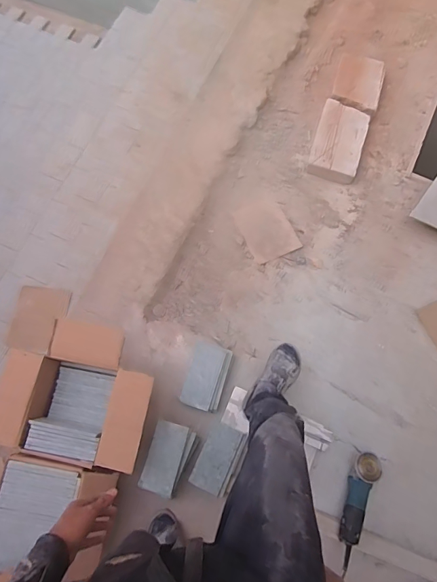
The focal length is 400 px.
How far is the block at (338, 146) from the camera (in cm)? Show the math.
Opposite edges: (350, 106), (327, 179)
Real span ~ 33.0 cm
Span in the image = sqrt((350 - 327)**2 + (179 - 106)**2) = 77 px
Distance = focal length * real span / span in the image = 400 * 33.0 / 77 = 171.4 cm
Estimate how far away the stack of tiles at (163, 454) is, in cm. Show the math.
Opposite edges: (178, 424), (155, 494)
Real span ~ 23.3 cm
Span in the image = sqrt((178 - 155)**2 + (494 - 424)**2) = 74 px
Distance = focal length * real span / span in the image = 400 * 23.3 / 74 = 125.9 cm
